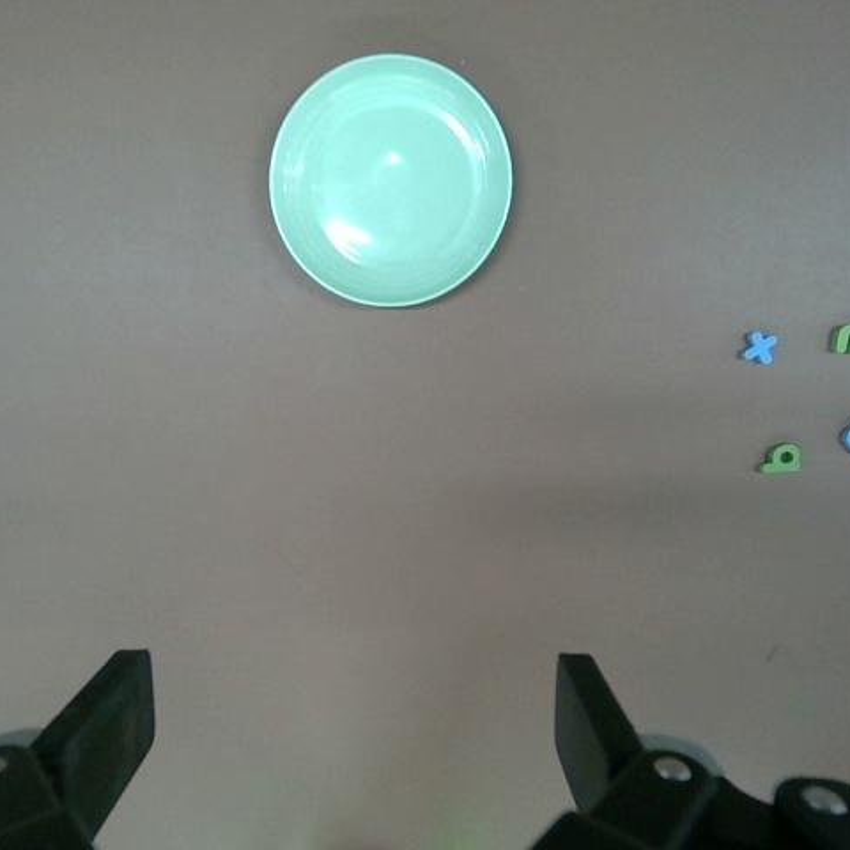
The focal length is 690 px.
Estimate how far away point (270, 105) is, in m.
0.579
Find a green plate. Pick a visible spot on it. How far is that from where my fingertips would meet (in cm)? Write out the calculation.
Where the fingertips would meet: at (353, 692), depth: about 16.4 cm
Green plate: at (392, 179), depth: about 58.1 cm
Forward = object depth - fingertip depth = 58.1 - 16.4 = 41.7 cm
Right of the fingertips: about 0.6 cm
Down from the fingertips: about -27.7 cm
Distance = sqrt(forward^2 + right^2 + down^2) = sqrt(41.7^2 + 0.6^2 + (-27.7)^2) = 50.1 cm
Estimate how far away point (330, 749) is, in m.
0.671
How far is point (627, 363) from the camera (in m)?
0.602
